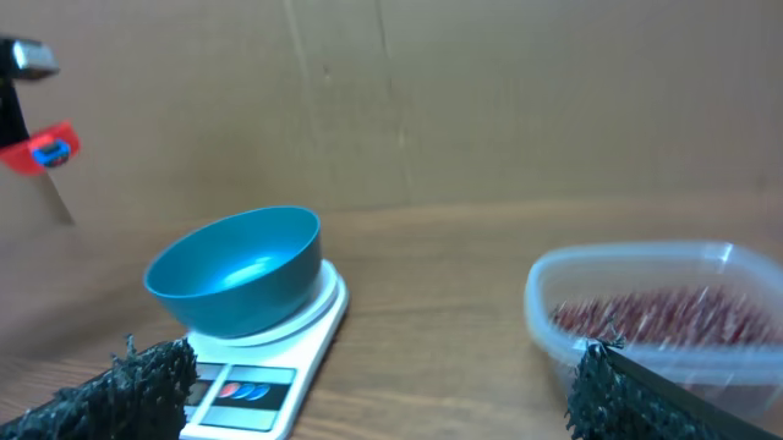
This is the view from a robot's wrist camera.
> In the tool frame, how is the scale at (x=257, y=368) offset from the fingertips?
left 0.114 m, down 0.188 m, forward 0.183 m
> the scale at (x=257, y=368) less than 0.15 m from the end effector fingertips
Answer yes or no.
no
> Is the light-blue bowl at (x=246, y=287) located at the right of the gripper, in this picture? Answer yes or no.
no
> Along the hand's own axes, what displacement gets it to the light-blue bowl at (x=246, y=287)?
left 0.114 m, down 0.111 m, forward 0.192 m
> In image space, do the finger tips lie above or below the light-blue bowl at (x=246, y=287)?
below
